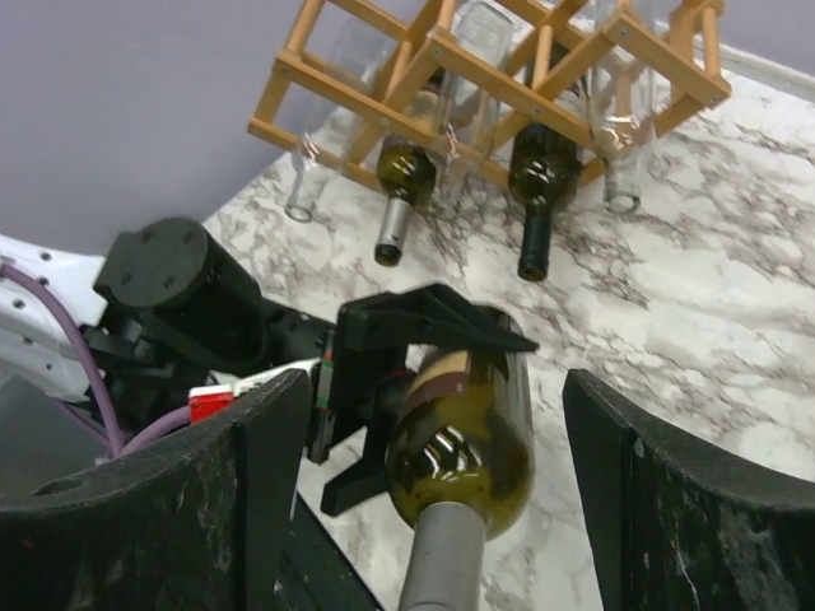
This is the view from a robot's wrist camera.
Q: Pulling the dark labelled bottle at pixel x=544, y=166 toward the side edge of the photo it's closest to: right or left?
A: right
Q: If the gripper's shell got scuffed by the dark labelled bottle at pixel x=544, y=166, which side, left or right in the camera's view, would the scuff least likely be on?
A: left
